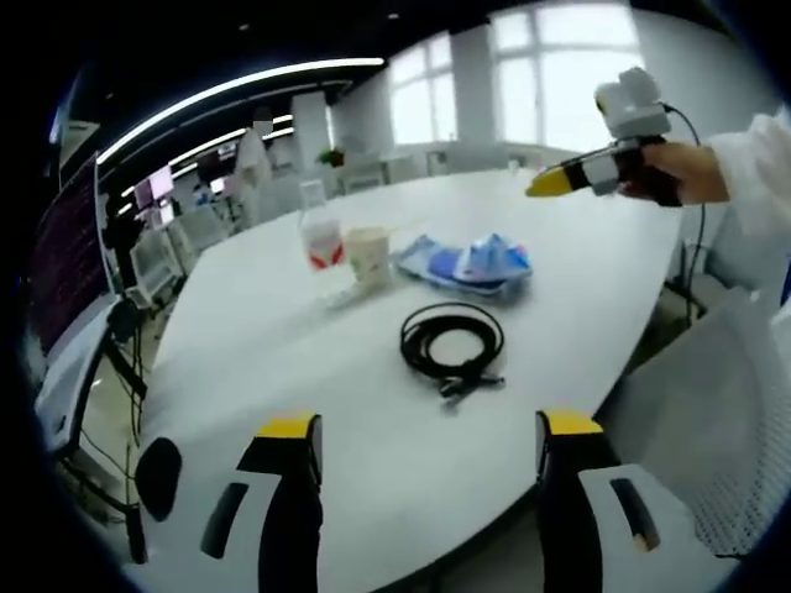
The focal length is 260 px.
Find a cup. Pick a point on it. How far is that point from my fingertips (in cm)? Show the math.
Where the fingertips would meet: at (416, 405), depth ≈ 12.4 cm
Cup: at (366, 243), depth ≈ 35.4 cm
Forward = object depth - fingertip depth = 35.4 - 12.4 = 23.0 cm
Right of the fingertips ≈ -7.4 cm
Down from the fingertips ≈ -13.5 cm
Distance = sqrt(forward^2 + right^2 + down^2) = sqrt(23.0^2 + (-7.4)^2 + (-13.5)^2) = 27.7 cm
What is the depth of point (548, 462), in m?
0.072
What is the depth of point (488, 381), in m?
0.236
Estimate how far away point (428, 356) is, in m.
0.270
